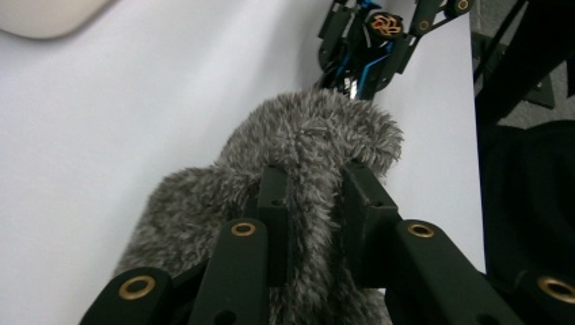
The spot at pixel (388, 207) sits 0.075 meters from the camera.
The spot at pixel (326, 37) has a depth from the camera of 0.186 meters.
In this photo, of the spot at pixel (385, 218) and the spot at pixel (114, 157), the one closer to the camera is the spot at pixel (385, 218).
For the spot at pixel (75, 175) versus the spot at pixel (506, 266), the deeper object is the spot at pixel (506, 266).
